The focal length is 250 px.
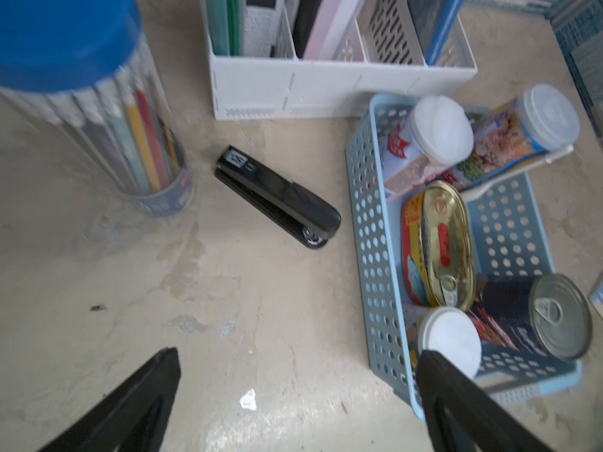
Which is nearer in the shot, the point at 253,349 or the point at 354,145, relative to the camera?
the point at 253,349

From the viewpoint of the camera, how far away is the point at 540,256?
293 millimetres

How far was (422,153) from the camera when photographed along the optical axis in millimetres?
242

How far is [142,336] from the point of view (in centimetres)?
24.4

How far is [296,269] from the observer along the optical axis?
0.968 feet

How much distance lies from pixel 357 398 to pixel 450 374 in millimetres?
241

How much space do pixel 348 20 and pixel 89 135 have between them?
10.69 inches

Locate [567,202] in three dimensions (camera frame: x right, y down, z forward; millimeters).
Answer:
(465, -39, 440)

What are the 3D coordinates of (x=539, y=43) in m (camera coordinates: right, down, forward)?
(0.499, -0.359, 0.520)

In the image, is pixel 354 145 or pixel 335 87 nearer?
pixel 335 87

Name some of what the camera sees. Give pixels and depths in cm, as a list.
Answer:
- blue-capped pencil tube (80,118): 10.8 cm

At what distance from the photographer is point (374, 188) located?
26.6cm

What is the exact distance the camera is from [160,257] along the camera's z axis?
0.859 feet

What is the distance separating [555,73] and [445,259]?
0.532 m

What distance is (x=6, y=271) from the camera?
0.227 meters

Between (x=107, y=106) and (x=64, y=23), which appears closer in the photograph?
(x=64, y=23)

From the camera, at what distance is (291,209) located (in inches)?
10.05

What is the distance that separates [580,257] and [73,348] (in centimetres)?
69.8
